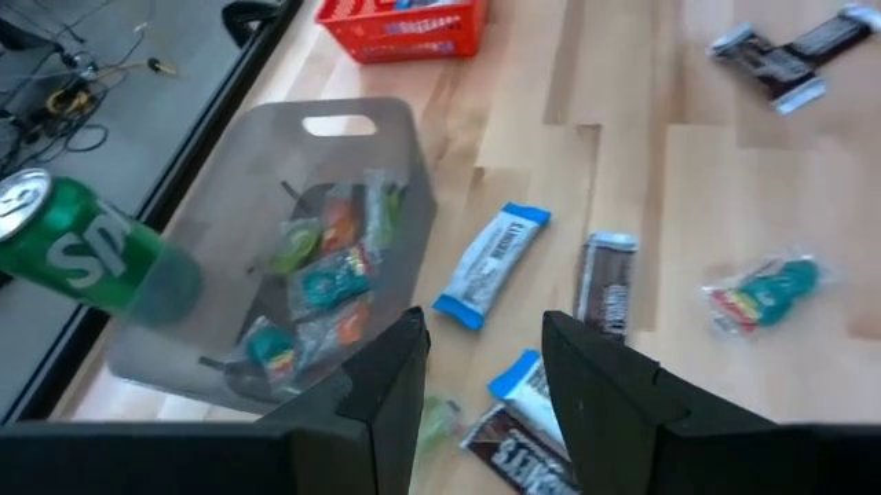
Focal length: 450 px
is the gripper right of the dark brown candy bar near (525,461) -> no
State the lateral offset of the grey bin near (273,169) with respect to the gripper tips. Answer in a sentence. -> The left/right displacement of the grey bin near (273,169) relative to the tool tip is 14.5 centimeters to the left.
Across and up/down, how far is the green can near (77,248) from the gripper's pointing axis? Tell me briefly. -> Shift 22.9 centimeters to the left and 3.2 centimeters down.
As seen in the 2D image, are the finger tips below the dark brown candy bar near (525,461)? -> No.
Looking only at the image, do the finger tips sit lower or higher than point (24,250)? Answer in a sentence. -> In the image, the finger tips appear lower than point (24,250).
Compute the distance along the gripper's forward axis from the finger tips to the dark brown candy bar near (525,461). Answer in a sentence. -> Along the tool axis, the dark brown candy bar near (525,461) sits beyond the tool tip by 7.8 centimeters.
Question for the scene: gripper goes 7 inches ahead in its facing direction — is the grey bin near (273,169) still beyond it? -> yes
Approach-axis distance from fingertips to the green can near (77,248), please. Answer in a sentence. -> The fingertips would draw even with the green can near (77,248) after a forward move of 15.0 centimeters.
